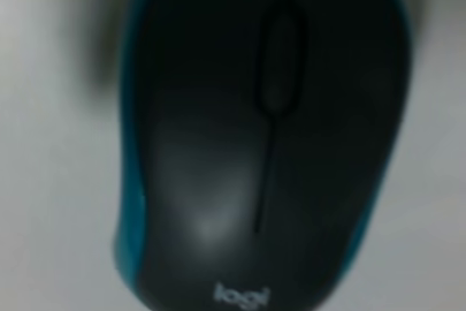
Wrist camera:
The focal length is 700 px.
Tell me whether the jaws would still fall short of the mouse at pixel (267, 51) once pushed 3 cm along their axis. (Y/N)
N

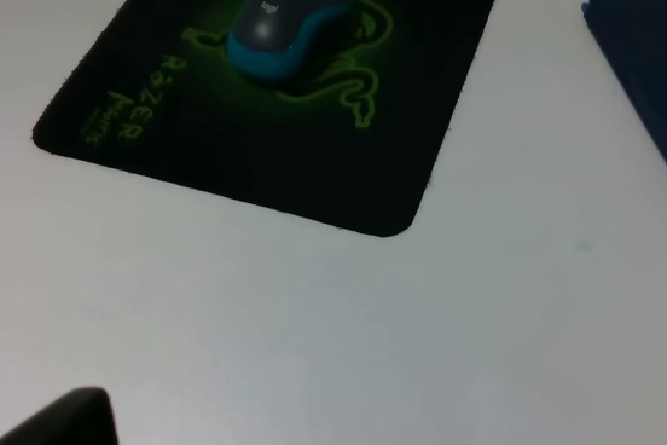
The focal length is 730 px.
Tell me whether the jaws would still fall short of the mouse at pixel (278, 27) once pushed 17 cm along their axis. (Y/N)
Y

